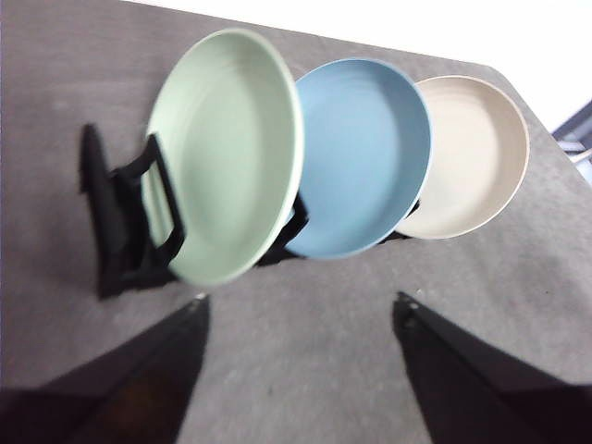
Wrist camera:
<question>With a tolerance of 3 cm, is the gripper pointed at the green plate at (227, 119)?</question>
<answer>no</answer>
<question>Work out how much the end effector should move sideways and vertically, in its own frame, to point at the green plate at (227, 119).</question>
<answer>To center the green plate at (227, 119) on the tool axis, the gripper moves 6.6 cm left and 2.8 cm up.</answer>
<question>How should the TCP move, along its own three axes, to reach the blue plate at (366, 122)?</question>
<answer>To land the fingertips on the blue plate at (366, 122), translate the gripper 6.4 cm right, 1.8 cm up and 31.7 cm forward.</answer>
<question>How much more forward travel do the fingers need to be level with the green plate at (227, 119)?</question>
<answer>Projected onto the approach axis, the distance from the fingertips to the green plate at (227, 119) comes to 25.8 cm.</answer>
